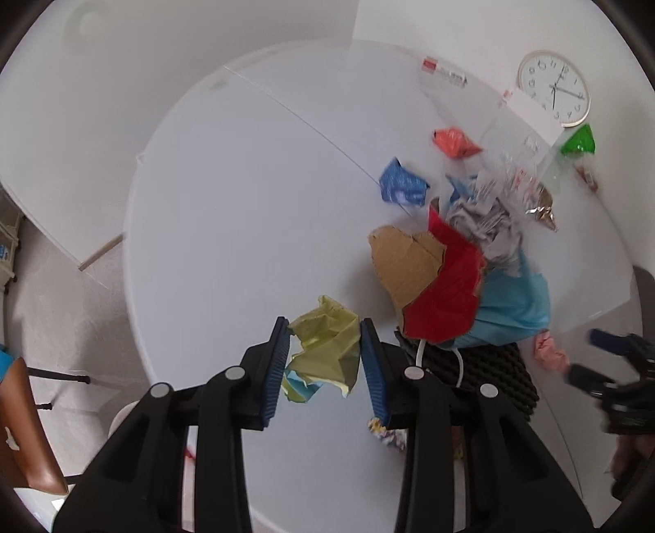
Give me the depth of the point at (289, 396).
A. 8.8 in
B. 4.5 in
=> B
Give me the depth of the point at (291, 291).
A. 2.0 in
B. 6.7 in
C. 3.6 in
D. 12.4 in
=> B
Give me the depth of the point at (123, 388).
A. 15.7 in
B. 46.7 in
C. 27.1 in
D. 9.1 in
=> C
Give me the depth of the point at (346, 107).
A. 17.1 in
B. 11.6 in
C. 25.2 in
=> B
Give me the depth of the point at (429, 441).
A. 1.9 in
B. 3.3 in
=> A
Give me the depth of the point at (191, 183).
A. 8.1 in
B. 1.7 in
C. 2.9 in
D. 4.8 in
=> A
